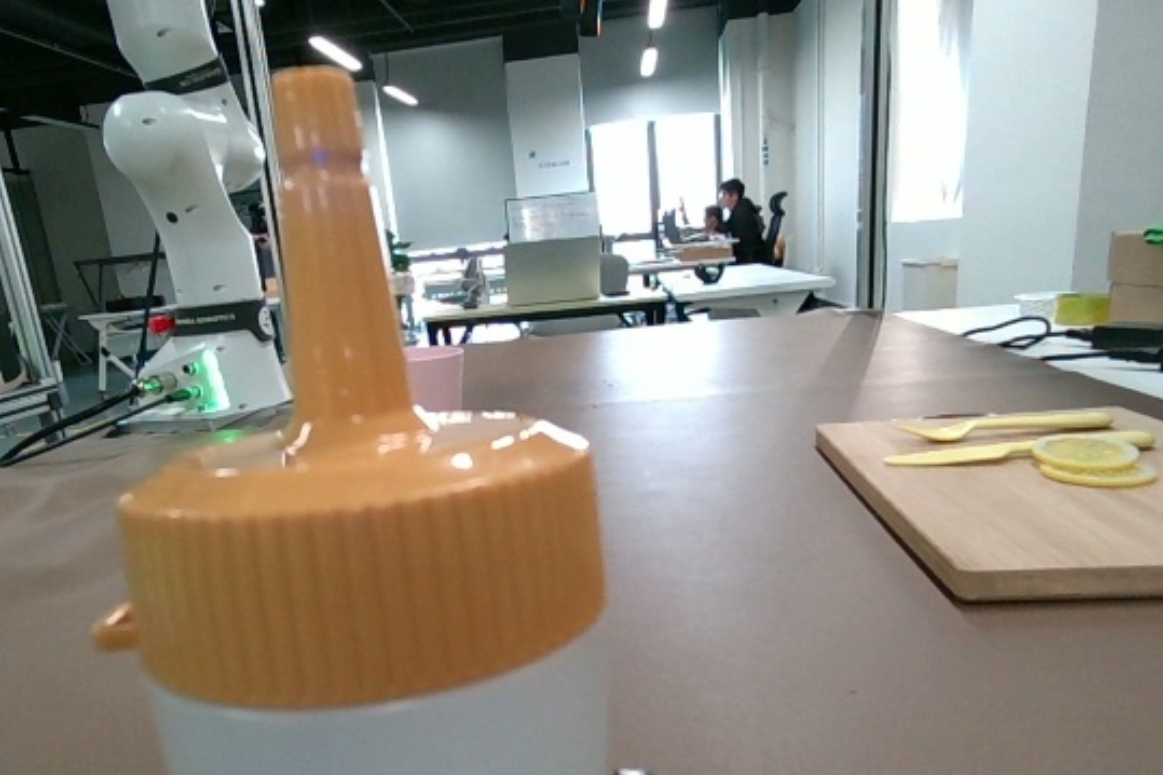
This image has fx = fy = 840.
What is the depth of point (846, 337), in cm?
128.9
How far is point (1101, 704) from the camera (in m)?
0.305
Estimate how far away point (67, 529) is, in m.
0.648
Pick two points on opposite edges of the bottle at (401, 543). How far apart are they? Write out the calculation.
Actual size ≈ 5.1 cm
Edge pixels: (125, 552), (598, 537)
Size in pixels = √((598 − 125)² + (552 − 537)²) = 473 px
